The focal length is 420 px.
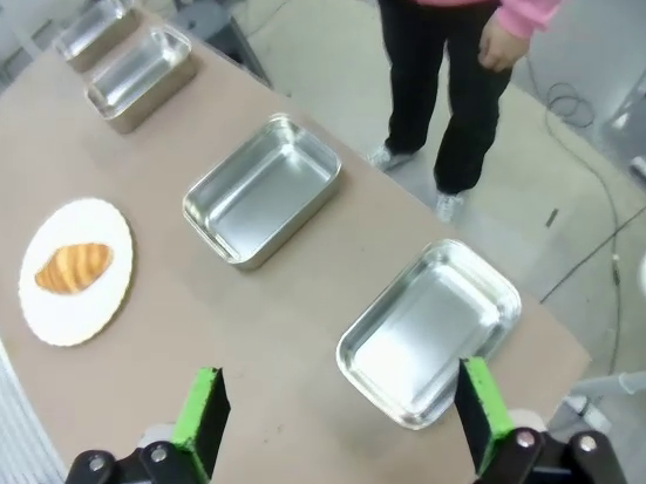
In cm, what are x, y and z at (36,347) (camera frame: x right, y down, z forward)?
(-43.1, 15.5, 52.2)

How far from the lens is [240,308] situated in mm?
506

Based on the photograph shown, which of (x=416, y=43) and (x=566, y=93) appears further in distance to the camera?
(x=566, y=93)

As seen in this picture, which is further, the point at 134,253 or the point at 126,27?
the point at 126,27

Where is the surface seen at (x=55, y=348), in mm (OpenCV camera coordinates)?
(-389, 152, 518)

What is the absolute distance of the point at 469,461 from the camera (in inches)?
15.97

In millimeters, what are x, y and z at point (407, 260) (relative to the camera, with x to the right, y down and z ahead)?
(101, 22, 500)

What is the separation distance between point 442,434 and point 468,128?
883 millimetres

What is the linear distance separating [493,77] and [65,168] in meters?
0.909

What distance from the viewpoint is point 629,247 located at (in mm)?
1331

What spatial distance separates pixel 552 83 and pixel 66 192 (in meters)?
1.875

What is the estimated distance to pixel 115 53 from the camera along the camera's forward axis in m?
0.727

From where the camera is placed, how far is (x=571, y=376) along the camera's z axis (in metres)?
0.424

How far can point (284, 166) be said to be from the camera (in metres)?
0.569

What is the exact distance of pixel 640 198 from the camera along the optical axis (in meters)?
1.385

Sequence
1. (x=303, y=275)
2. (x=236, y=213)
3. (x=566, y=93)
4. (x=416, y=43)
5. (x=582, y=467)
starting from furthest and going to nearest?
(x=566, y=93) → (x=416, y=43) → (x=236, y=213) → (x=303, y=275) → (x=582, y=467)

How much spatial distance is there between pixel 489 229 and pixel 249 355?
1.190m

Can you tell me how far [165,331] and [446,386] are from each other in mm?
347

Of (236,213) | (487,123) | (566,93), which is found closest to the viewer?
(236,213)

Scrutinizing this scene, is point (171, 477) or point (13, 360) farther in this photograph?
point (13, 360)

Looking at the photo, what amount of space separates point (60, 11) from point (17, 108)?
2.573 m

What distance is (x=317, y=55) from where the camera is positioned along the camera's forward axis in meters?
1.857

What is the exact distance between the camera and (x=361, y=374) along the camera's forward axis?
45.8cm
